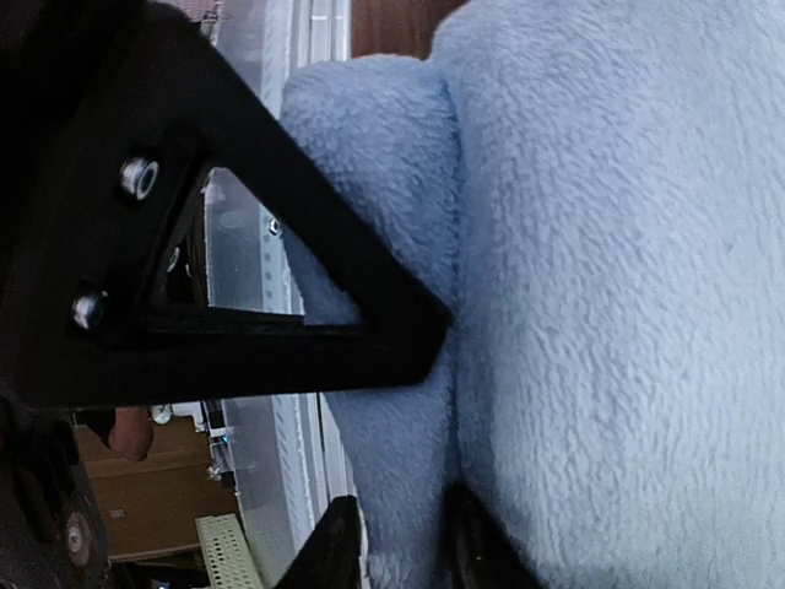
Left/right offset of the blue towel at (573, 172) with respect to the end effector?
Right 0.026 metres.
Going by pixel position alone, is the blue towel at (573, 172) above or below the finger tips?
Above.
